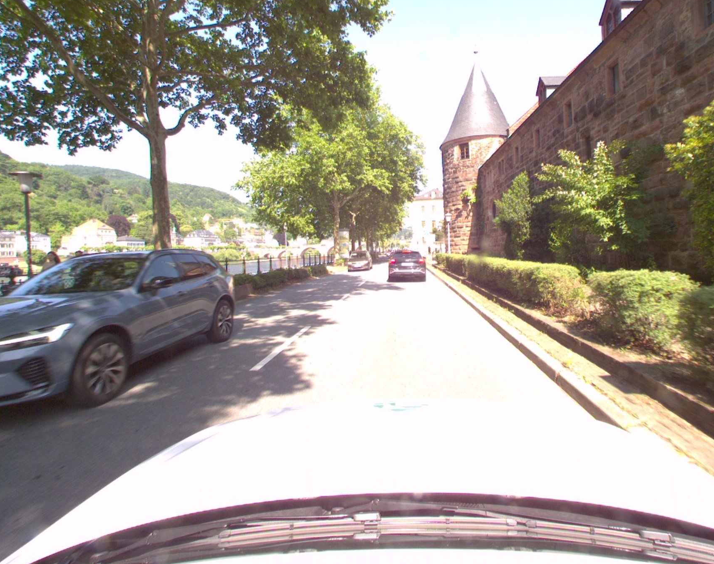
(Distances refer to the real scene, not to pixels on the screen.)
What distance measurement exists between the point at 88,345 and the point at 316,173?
31.5 m

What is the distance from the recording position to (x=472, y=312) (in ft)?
30.0

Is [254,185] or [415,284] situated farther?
[254,185]

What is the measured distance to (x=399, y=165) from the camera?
38.4 m

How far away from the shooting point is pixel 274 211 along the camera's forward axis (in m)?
38.1

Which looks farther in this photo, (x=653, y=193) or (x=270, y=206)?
(x=270, y=206)

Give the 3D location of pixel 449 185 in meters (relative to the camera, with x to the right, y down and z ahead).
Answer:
(9.33, -9.47, 38.68)

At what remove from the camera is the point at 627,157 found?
12.9 meters

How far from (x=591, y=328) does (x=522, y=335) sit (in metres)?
1.14

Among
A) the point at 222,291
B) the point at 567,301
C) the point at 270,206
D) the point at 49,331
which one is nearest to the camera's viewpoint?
the point at 49,331

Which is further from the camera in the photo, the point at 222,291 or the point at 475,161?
the point at 475,161

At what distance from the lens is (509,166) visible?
27.1 m

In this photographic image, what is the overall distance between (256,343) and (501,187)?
27.4 metres

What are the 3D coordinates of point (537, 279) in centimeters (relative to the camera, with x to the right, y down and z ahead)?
(331, -5, 708)

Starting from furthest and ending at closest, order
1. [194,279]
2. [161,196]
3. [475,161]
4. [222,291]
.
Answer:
1. [475,161]
2. [161,196]
3. [222,291]
4. [194,279]

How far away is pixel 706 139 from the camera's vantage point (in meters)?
6.82

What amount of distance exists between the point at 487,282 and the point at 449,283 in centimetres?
373

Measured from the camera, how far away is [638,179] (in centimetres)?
1115

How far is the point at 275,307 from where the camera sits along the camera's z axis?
11.9m

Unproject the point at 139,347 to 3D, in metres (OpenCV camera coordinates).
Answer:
(-2.56, 0.75, 5.27)

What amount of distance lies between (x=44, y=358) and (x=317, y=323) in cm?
468

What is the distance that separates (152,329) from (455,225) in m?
35.7

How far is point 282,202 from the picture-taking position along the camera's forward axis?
128ft
